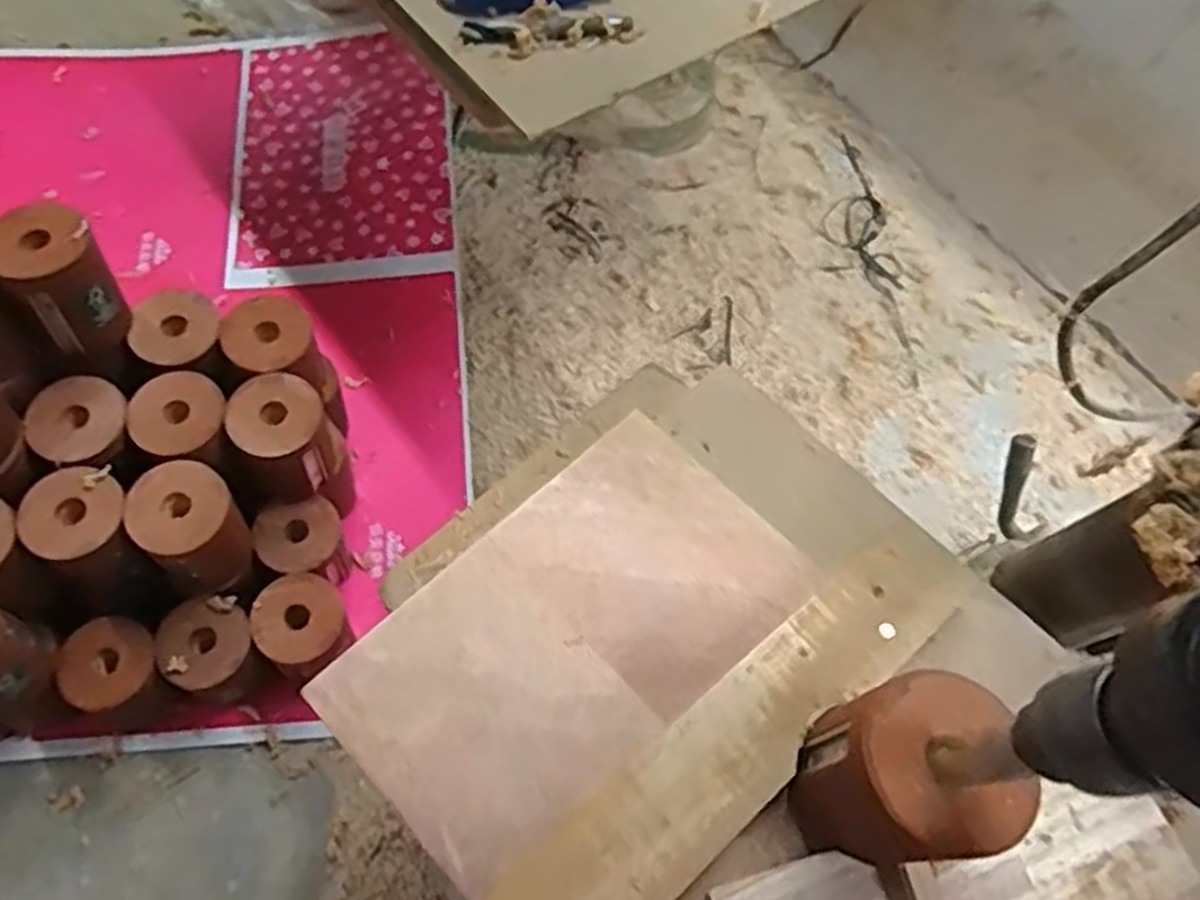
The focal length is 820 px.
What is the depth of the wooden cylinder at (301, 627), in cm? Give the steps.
Endpoints: (268, 584), (331, 662)
Actual size ≈ 9.3 cm
Size in pixels = √((331 − 268)² + (662 − 584)²) = 100 px
Distance from the camera = focal length × actual size ÷ size in pixels = 820 × 9.3 ÷ 100 = 76.3 cm
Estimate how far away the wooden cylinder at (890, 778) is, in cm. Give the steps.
Endpoints: (789, 786), (1040, 786)
Actual size ≈ 12.5 cm
Size in pixels = 1040 − 789 = 251 px
Distance from the camera = focal length × actual size ÷ size in pixels = 820 × 12.5 ÷ 251 = 40.8 cm
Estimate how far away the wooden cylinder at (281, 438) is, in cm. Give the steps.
Endpoints: (275, 372), (275, 501)
Actual size ≈ 11.6 cm
Size in pixels = 501 − 372 = 129 px
Distance from the camera = focal length × actual size ÷ size in pixels = 820 × 11.6 ÷ 129 = 73.7 cm
